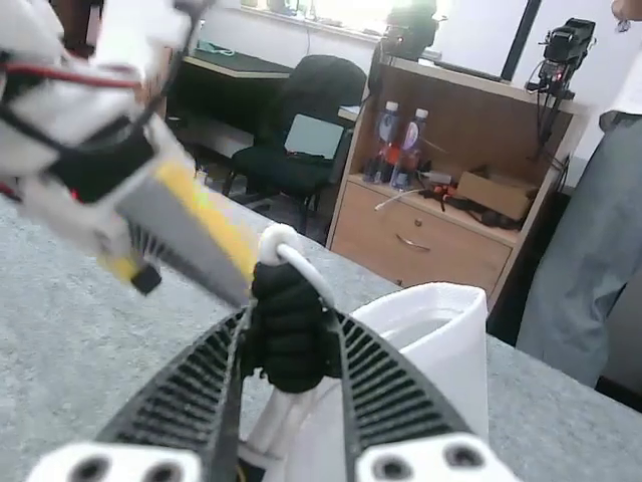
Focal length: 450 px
Measured from the camera, the spot at (288, 191) is 174 cm away.
The estimated depth of the spot at (489, 23) from the camera is 162 cm.
From where the picture was taken, the spot at (141, 415) is about 9 cm away.
